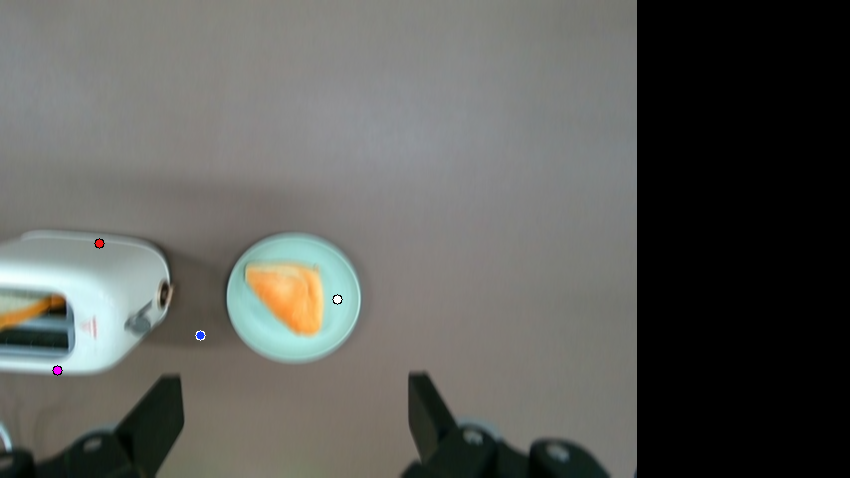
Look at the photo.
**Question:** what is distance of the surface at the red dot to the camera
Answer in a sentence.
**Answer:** The surface at the red dot sits about 53 cm away.

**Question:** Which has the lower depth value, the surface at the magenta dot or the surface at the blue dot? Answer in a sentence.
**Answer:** The closer one is the surface at the magenta dot.

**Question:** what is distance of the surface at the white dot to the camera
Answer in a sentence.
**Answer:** The surface at the white dot sits about 59 cm away.

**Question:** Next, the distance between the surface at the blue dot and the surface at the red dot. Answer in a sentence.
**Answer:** I get 20 cm.

